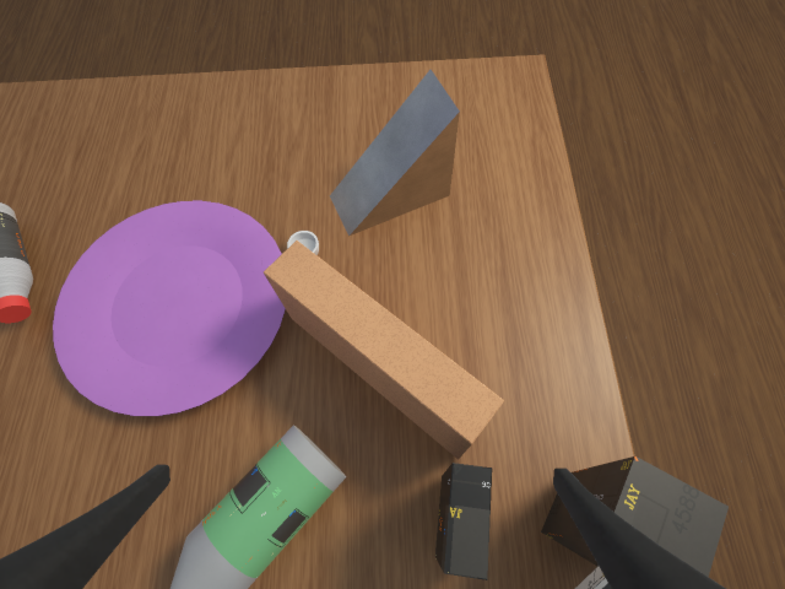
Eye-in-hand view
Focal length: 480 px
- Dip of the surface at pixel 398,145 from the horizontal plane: 46 degrees
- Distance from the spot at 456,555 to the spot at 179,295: 14.9 inches
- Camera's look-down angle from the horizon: 66 degrees
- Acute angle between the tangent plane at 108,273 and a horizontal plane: 16 degrees
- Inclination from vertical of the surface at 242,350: 77 degrees
